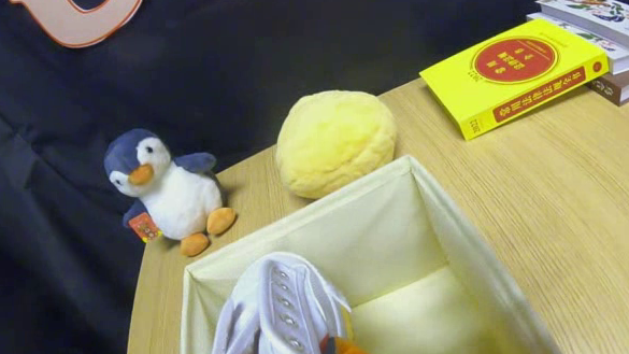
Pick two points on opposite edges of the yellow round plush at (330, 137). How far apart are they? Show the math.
True span ≈ 15.6 cm
Opposite edges: (279, 165), (388, 108)
Apparent span = √((388 - 279)² + (165 - 108)²) = 123 px
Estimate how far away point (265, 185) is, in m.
0.57
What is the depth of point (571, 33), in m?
0.38
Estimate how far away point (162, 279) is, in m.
0.52
